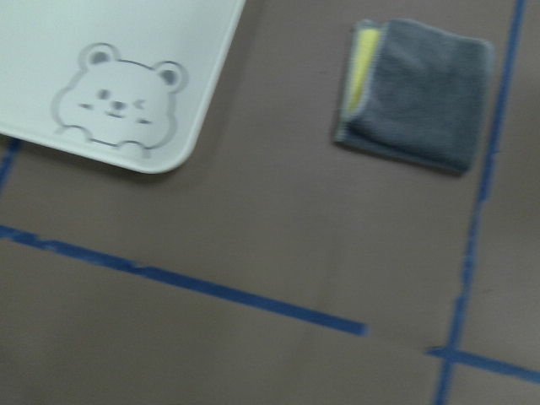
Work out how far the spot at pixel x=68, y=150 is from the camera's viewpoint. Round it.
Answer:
roughly 32 cm
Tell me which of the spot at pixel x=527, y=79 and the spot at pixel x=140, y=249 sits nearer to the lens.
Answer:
the spot at pixel x=140, y=249
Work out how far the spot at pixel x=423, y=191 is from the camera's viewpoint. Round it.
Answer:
roughly 33 cm
